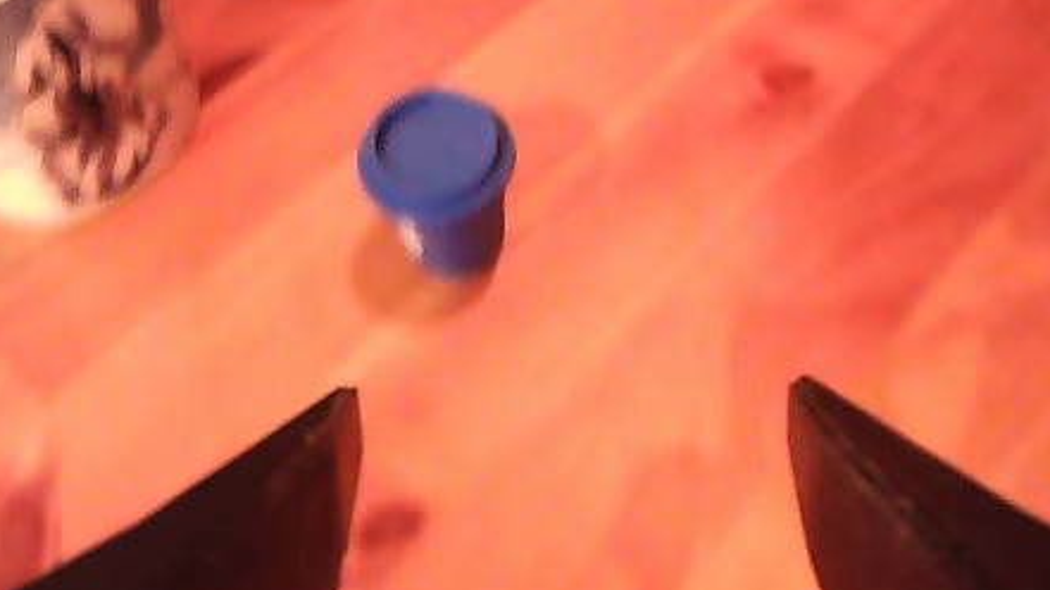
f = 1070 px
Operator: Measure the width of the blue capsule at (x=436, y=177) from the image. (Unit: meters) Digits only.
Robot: 0.033
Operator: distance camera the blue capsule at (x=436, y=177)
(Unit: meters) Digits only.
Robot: 0.238
